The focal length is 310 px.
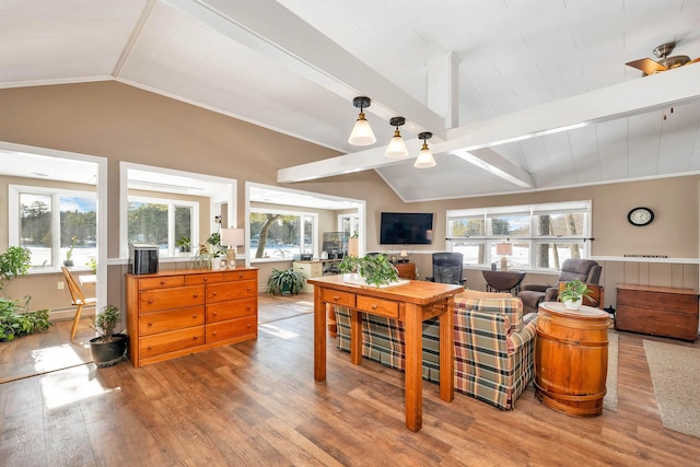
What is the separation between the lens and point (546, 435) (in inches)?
78.0

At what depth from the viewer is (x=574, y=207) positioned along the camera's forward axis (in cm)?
534

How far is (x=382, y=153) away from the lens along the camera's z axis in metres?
3.72

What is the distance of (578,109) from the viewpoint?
235 centimetres

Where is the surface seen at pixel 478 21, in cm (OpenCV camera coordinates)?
(102, -168, 243)

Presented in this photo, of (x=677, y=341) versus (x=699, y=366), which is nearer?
(x=699, y=366)

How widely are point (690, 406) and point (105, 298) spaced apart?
17.4ft

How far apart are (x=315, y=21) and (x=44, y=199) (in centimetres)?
550

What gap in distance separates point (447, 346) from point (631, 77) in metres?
3.25

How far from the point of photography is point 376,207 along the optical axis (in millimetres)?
6582

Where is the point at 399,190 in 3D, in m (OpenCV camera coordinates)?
(1.13, -0.97, 7.02)

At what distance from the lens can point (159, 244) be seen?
6629 millimetres

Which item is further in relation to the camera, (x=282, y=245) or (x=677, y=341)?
(x=282, y=245)

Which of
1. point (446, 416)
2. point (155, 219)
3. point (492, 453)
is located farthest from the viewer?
point (155, 219)

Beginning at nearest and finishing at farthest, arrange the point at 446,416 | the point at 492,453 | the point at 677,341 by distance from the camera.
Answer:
the point at 492,453 → the point at 446,416 → the point at 677,341

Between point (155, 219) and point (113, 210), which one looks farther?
point (155, 219)

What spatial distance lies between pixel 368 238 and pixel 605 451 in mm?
4842

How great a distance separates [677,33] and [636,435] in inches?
121

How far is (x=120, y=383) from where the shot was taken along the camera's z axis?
271 cm

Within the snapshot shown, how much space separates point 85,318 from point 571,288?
6380mm

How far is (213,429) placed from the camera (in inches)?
81.1

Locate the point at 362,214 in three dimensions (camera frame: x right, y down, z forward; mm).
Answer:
(260, -385, 6367)

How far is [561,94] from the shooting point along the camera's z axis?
3.38 meters
